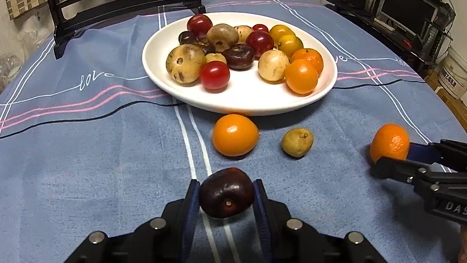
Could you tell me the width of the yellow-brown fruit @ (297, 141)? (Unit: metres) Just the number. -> 0.027
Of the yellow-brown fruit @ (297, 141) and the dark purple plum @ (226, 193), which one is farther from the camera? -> yellow-brown fruit
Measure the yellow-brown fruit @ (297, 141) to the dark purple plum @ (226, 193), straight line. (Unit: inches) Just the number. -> 3.4
